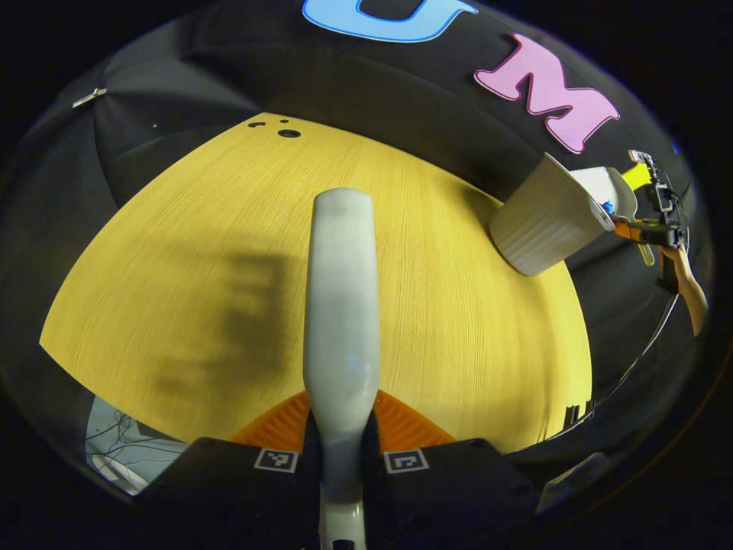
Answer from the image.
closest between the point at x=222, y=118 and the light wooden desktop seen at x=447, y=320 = The light wooden desktop seen at x=447, y=320
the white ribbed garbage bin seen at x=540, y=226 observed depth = 343 mm
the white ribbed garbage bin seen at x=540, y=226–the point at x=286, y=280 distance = 418 mm
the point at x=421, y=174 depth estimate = 489 mm
